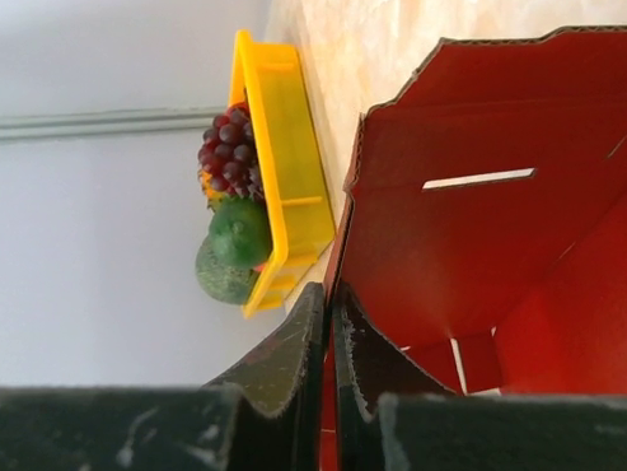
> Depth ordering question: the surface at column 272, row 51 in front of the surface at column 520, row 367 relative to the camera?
No
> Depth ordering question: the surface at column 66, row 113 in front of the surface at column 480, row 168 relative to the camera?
No
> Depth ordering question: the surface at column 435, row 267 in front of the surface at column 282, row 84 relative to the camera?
Yes
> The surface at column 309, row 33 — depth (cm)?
Estimated at 48.2 centimeters.
